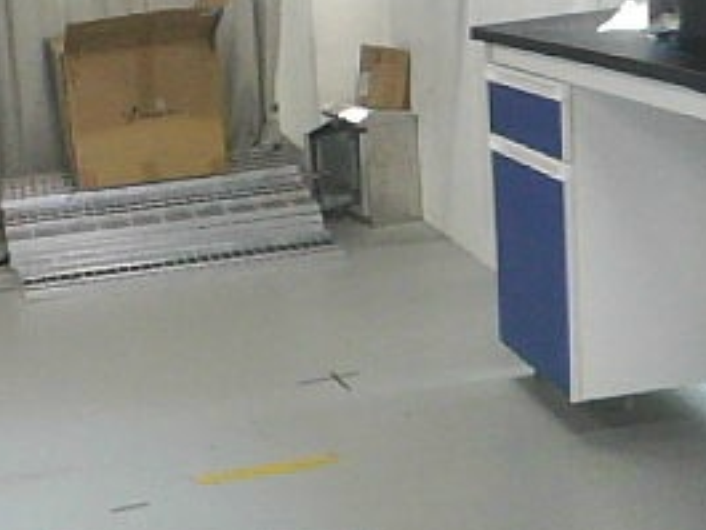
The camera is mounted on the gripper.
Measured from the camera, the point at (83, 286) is 3.86 meters away.
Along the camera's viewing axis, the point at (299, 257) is 4.01 meters out.
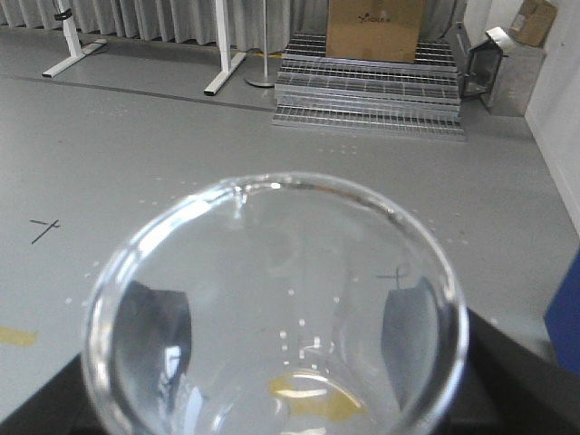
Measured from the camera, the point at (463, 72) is 2.53 meters away.
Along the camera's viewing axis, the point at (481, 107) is 2.58 meters out.
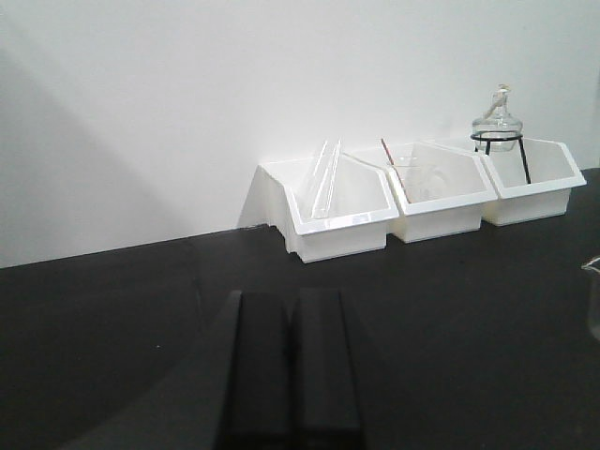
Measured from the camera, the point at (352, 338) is 0.09 meters away.
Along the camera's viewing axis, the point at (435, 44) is 0.84 meters out.
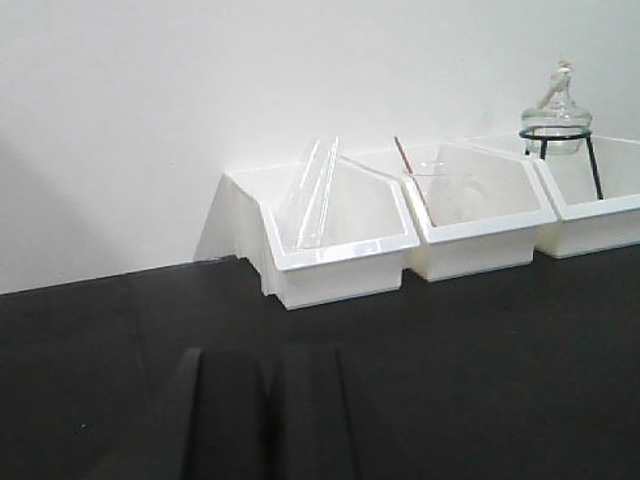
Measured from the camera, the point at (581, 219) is 0.71 meters away.
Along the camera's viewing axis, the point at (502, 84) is 0.90 meters out.
